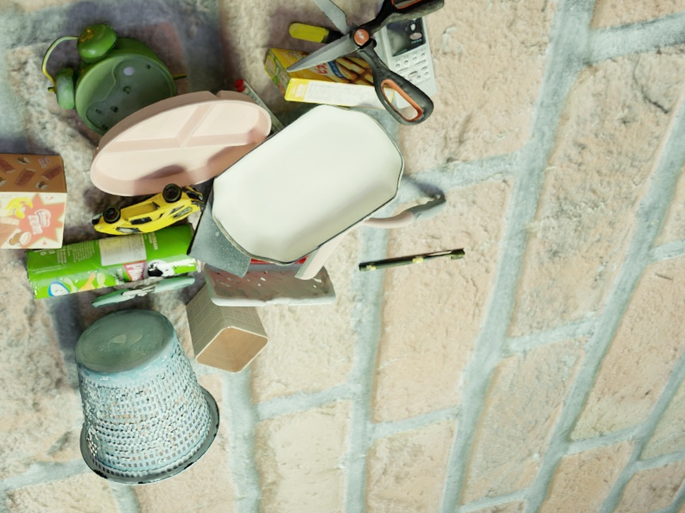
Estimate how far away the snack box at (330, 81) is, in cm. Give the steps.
Edge pixels: (266, 72), (373, 85)
Real size parallel to the image plane ~ 13.1 cm
Apparent size = sqrt((373 - 266)**2 + (85 - 72)**2) = 108 px
Focal length ~ 790 px
Distance = focal length * real size / apparent size = 790 * 13.1 / 108 = 95.8 cm
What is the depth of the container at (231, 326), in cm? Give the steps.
Edge pixels: (205, 284), (205, 365)
Real size parallel to the image plane ~ 12.4 cm
Apparent size = 365 - 284 = 81 px
Distance = focal length * real size / apparent size = 790 * 12.4 / 81 = 120.9 cm
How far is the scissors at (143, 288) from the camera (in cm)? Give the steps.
Edge pixels: (92, 302), (195, 278)
Real size parallel to the image plane ~ 15.3 cm
Apparent size = sqrt((195 - 92)**2 + (302 - 278)**2) = 106 px
Distance = focal length * real size / apparent size = 790 * 15.3 / 106 = 114.0 cm
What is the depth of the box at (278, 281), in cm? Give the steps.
Edge pixels: (206, 286), (331, 282)
Real size parallel to the image plane ~ 18.4 cm
Apparent size = sqrt((331 - 206)**2 + (286 - 282)**2) = 125 px
Distance = focal length * real size / apparent size = 790 * 18.4 / 125 = 116.3 cm
